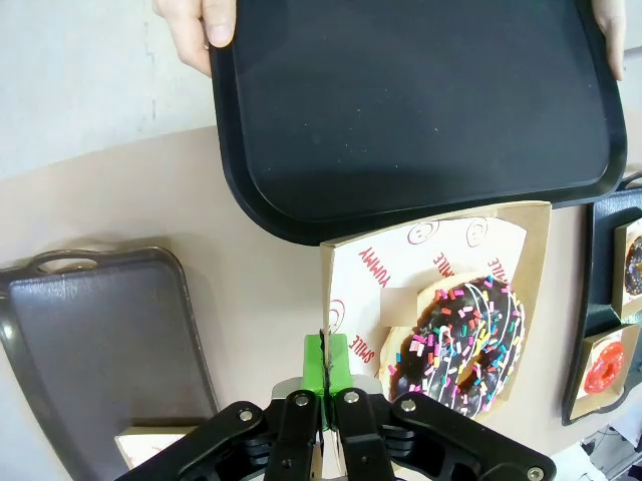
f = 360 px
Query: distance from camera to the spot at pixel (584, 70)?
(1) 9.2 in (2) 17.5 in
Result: (1)
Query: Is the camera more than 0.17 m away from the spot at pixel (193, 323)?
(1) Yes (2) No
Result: (1)
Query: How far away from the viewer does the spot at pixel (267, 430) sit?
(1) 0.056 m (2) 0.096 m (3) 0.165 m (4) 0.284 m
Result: (2)
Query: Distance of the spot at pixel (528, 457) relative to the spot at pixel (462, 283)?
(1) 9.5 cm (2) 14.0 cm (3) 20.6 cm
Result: (1)
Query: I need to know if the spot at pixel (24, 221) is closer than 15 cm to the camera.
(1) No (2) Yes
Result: (1)
